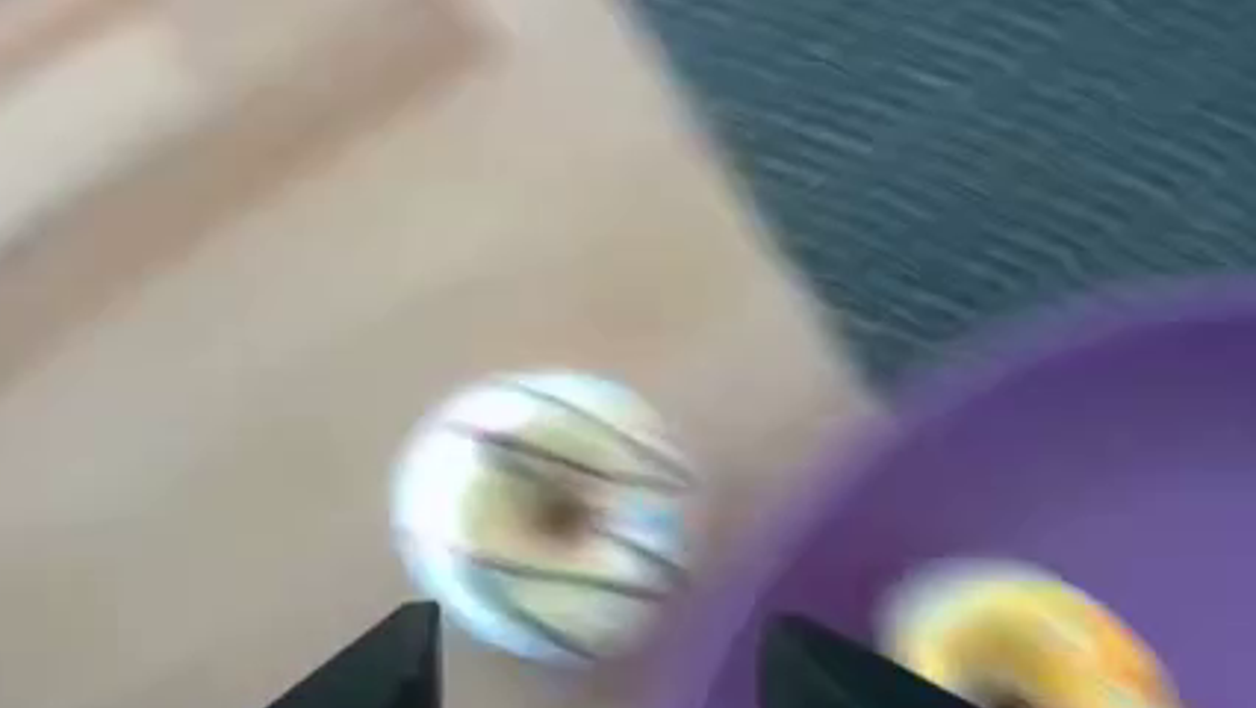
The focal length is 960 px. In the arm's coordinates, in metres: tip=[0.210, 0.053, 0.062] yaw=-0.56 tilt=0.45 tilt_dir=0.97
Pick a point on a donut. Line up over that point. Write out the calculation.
Donut: pixel (541, 473)
Going straight down, the gripper lands at: (578, 625)
Error right in the image ≈ -0.007 m
Error up in the image ≈ 0.028 m
Image right, in the arm's axes = (cos(yaw), sin(yaw)) = (cos(-0.56), sin(-0.56)) = (0.847, -0.531)
Image up, in the arm's axes = (-sin(yaw), cos(yaw)) = (0.531, 0.847)
Move = error right × image right + error up × image up = -0.007 × (0.847, -0.531) + 0.028 × (0.531, 0.847) = (0.009, 0.027) m
Target = tip + move = (0.210, 0.053) + (0.009, 0.027) = (0.219, 0.080) m
Distance to move = √(0.009² + 0.027²) = 0.028 m
Already lined up (within 0.02 m)? 0.028 ≥ 0.02, so no
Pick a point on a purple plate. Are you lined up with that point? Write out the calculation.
Purple plate: pixel (1204, 455)
Going straight down, the gripper lands at: (578, 625)
Error right in the image ≈ 0.111 m
Error up in the image ≈ 0.030 m
Image right, in the arm's axes = (cos(yaw), sin(yaw)) = (cos(-0.56), sin(-0.56)) = (0.847, -0.531)
Image up, in the arm's axes = (-sin(yaw), cos(yaw)) = (0.531, 0.847)
Move = error right × image right + error up × image up = 0.111 × (0.847, -0.531) + 0.030 × (0.531, 0.847) = (0.110, -0.034) m
Target = tip + move = (0.210, 0.053) + (0.110, -0.034) = (0.320, 0.019) m
Distance to move = √(0.110² + (-0.034)²) = 0.115 m
Lined up (within 0.02 m)? 0.115 ≥ 0.02, so no
